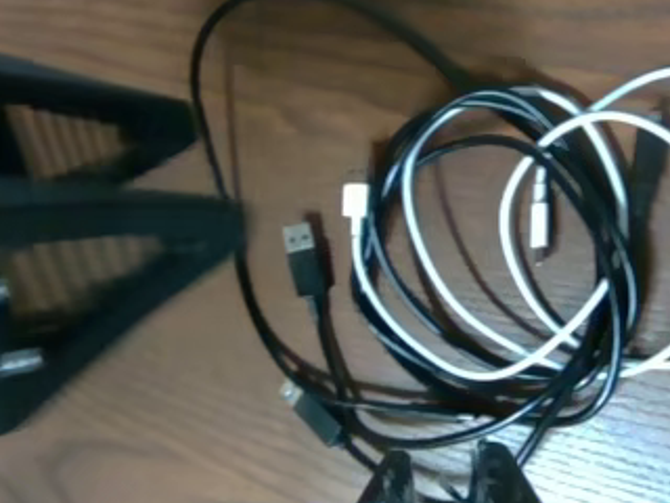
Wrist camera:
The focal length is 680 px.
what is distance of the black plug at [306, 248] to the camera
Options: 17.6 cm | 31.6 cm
31.6 cm

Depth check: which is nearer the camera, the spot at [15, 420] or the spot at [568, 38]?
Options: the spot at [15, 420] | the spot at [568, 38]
the spot at [15, 420]

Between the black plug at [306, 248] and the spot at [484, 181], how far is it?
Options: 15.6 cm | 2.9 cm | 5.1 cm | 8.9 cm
8.9 cm

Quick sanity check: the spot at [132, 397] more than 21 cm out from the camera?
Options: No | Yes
Yes

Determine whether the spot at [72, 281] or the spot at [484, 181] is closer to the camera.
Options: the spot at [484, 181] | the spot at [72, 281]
the spot at [72, 281]

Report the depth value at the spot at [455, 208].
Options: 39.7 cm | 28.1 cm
28.1 cm

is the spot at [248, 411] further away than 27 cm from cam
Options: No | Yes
Yes

